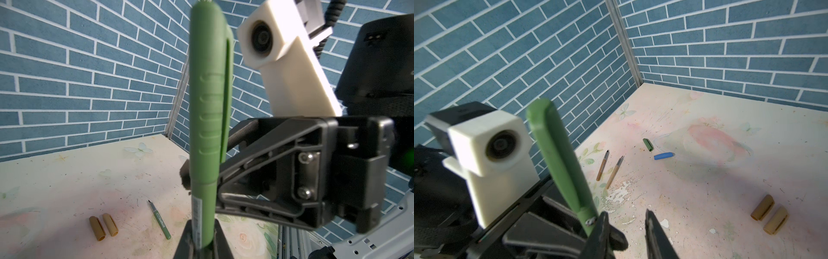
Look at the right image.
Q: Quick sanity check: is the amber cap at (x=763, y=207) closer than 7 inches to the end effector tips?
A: nope
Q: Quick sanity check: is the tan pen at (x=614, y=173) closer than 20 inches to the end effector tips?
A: yep
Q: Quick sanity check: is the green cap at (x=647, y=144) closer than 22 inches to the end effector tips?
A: yep
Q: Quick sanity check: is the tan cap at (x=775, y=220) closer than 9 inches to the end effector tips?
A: nope
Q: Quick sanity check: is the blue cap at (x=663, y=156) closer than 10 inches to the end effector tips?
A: nope
